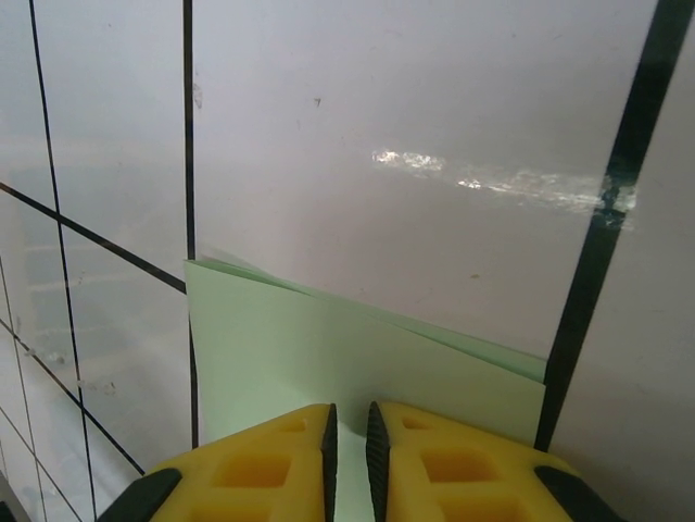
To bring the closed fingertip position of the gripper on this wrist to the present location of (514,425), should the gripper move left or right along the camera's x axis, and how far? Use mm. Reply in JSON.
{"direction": "right", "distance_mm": 27}

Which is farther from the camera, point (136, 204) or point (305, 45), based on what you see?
point (136, 204)

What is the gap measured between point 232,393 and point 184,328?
2.8 cm

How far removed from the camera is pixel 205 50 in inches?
4.05

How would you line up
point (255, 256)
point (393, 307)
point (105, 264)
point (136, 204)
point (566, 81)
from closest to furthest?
point (566, 81) → point (393, 307) → point (255, 256) → point (136, 204) → point (105, 264)

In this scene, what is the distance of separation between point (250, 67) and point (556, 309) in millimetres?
79

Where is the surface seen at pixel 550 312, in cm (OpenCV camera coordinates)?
(3.2, 0.7, 6.6)

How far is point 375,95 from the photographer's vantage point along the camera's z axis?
0.253ft

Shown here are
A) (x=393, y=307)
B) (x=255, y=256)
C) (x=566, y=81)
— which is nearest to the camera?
(x=566, y=81)

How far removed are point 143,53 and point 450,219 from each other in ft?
0.333

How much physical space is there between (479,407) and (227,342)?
0.072m

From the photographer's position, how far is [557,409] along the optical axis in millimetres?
69

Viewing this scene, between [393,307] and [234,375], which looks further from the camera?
[234,375]

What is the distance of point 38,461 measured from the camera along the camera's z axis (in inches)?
11.98

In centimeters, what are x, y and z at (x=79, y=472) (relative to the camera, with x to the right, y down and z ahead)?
(-15.5, 11.9, 24.5)

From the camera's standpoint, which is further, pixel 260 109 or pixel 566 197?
pixel 260 109

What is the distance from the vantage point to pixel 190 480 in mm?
61

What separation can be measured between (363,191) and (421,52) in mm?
26

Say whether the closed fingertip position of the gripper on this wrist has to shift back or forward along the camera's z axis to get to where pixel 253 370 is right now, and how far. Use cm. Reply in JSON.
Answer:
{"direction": "forward", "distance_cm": 2.2}

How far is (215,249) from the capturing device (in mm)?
117

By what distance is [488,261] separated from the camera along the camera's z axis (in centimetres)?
7.1

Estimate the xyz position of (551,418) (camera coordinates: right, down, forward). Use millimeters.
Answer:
(33, 25, 70)

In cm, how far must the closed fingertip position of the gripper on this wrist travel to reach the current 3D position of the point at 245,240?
5.1

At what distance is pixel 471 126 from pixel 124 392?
17.6 cm

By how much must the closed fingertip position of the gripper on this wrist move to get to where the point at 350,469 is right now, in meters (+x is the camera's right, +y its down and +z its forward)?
(-0.001, 0.014, 0.008)

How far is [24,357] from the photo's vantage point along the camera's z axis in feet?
0.881

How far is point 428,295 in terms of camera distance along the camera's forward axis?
79 millimetres
